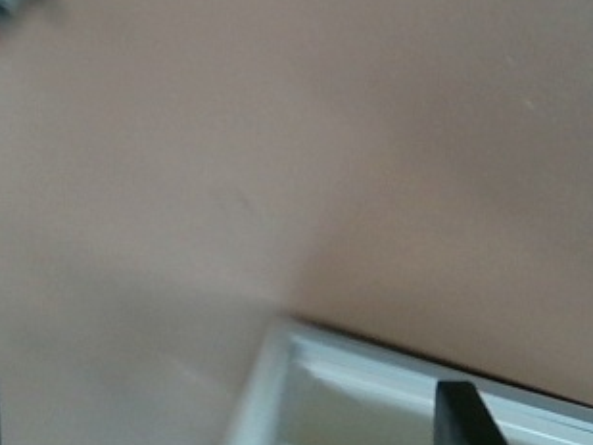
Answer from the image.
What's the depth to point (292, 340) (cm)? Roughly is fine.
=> It's roughly 49 cm from the lens.
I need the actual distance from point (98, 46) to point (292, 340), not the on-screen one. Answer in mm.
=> Roughly 223 mm in a straight line.
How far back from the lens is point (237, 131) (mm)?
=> Depth: 395 mm.
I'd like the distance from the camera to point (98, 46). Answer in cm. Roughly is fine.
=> It's 37 cm away.
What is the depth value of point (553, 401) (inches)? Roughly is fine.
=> The depth is 20 in.
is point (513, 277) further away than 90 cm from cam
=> no
